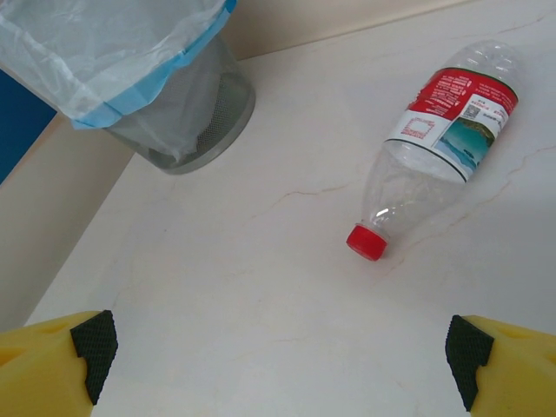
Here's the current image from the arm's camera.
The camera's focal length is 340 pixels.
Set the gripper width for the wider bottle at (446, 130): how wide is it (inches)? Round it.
Close to 3 inches.
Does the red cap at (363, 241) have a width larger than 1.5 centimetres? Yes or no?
yes
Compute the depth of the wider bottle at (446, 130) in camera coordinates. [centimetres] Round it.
Approximately 28 centimetres.
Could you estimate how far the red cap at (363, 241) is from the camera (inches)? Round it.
11 inches.
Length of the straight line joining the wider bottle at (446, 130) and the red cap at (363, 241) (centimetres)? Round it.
About 12 centimetres.
